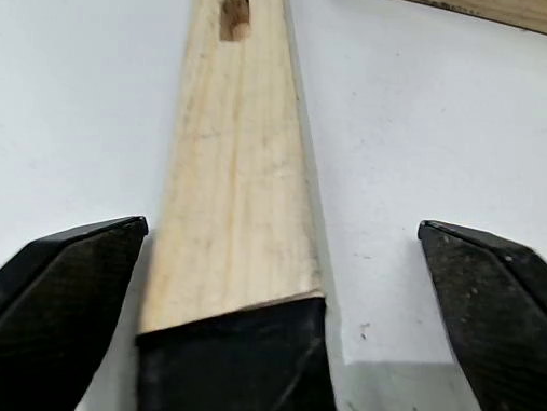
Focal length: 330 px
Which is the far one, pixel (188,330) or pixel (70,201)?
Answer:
pixel (70,201)
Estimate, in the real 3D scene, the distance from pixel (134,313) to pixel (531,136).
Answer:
148 mm
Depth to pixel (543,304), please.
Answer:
53 mm
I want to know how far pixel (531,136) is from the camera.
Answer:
118 mm
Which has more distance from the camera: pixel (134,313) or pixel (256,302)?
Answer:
pixel (134,313)
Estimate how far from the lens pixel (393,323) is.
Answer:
87 mm
